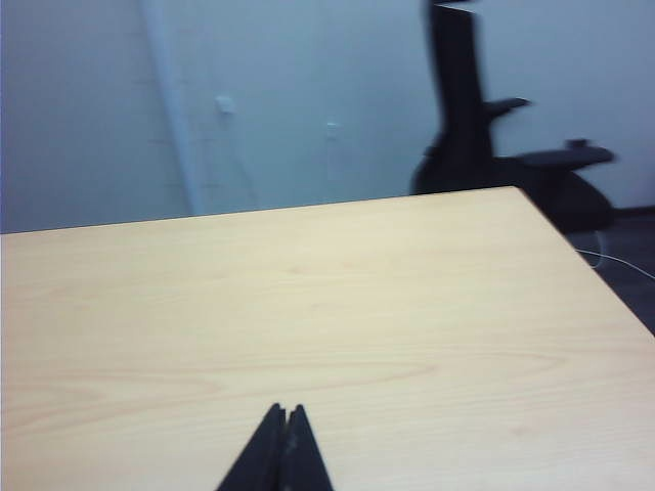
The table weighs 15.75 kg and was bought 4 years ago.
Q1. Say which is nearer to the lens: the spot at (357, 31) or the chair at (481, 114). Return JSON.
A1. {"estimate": "chair at (481, 114)"}

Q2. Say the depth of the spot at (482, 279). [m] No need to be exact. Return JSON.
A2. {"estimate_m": 0.54}

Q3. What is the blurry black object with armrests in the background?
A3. An office chair

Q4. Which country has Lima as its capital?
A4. Peru

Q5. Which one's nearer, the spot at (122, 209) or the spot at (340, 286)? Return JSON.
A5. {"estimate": "spot at (340, 286)"}

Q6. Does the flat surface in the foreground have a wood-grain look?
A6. Yes, it does

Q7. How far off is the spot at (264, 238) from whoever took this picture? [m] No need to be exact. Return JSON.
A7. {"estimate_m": 0.68}

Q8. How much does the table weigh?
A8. The table weighs 15.75 kg.

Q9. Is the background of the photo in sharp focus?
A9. No, the background is noticeably blurred.

